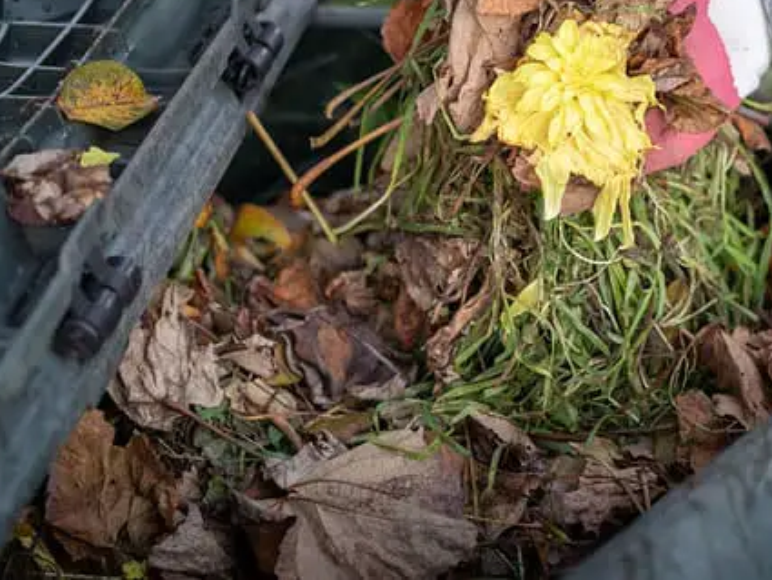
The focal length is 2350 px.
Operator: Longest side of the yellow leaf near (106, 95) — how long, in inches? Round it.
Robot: 3 in
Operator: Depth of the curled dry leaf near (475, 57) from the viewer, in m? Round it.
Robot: 1.68 m
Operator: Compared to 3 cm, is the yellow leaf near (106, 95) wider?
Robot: yes
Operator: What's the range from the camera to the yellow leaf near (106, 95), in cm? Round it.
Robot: 164 cm
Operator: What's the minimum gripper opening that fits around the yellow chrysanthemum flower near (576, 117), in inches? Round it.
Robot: 5 in
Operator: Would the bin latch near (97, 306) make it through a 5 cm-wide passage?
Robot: yes
